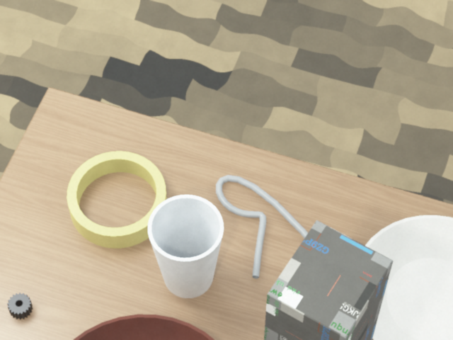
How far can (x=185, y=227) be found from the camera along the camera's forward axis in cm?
105.2

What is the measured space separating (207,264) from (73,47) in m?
1.311

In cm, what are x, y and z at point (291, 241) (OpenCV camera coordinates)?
(6.1, 6.8, 109.9)

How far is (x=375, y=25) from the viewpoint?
2277 mm

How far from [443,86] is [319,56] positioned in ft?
0.797

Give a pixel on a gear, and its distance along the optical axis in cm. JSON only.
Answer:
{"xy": [21, 302], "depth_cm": 105.8}

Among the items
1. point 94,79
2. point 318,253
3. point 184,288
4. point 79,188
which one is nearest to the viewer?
point 318,253

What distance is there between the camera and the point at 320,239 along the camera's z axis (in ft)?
2.857

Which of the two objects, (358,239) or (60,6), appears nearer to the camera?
(358,239)

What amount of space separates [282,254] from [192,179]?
4.72 inches

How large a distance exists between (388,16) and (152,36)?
0.467m

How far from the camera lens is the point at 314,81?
2206mm

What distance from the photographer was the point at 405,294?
1066mm

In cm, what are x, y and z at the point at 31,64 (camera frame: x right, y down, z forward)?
(-37.4, -20.2, 222.5)

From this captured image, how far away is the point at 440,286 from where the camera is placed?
107.0 cm

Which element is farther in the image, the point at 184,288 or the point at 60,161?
the point at 60,161

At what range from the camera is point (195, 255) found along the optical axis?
1.086 m

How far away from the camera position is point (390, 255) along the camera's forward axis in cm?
107.9
